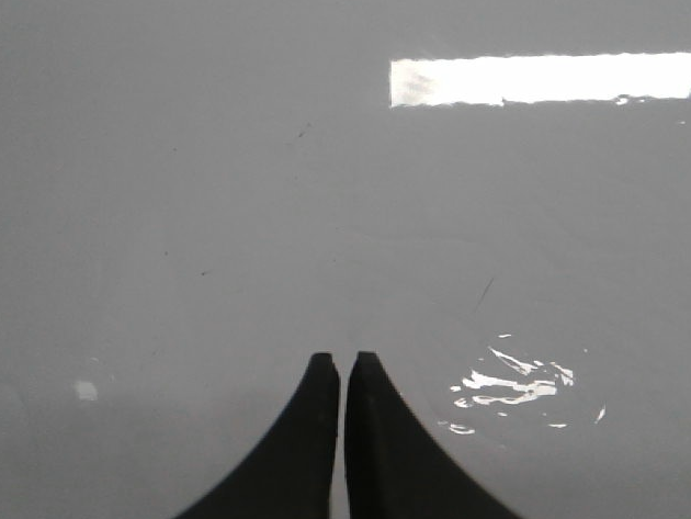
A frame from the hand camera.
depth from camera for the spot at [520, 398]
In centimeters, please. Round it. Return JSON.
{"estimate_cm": 21}
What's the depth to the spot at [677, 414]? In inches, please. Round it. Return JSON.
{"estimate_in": 8}
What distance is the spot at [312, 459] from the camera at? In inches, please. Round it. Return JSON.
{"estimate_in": 3}
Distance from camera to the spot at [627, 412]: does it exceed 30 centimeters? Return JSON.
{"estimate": false}
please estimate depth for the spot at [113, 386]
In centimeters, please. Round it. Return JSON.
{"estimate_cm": 21}
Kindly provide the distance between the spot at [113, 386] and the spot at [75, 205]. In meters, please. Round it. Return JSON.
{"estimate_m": 0.08}
